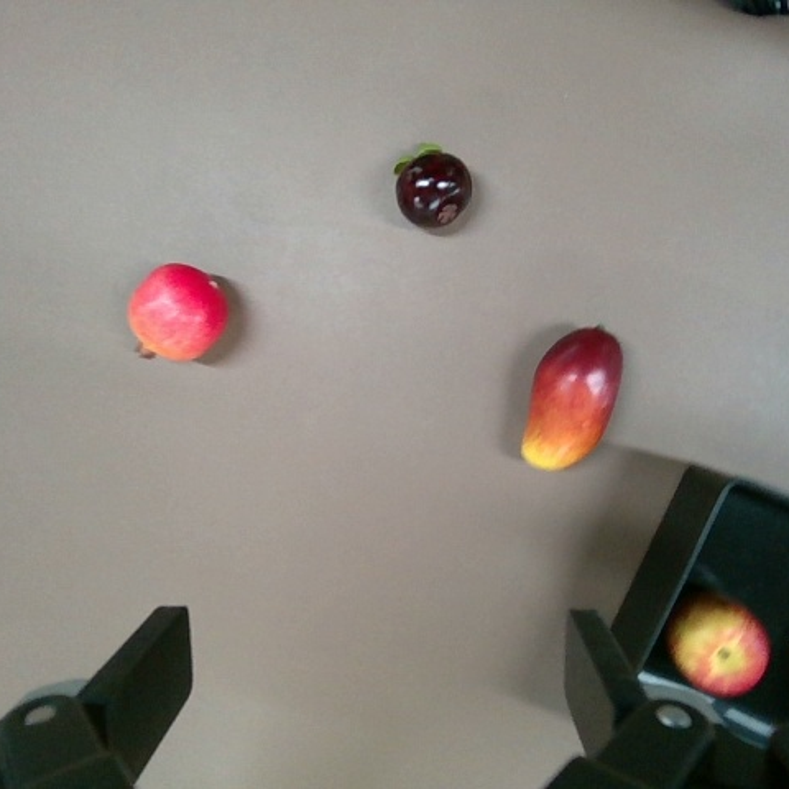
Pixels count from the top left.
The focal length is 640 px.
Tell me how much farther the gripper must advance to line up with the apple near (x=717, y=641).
0.318 m.
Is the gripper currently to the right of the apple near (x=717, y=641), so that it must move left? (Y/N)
N.
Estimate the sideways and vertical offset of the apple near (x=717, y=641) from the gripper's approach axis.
Right by 0.244 m, down by 0.154 m.
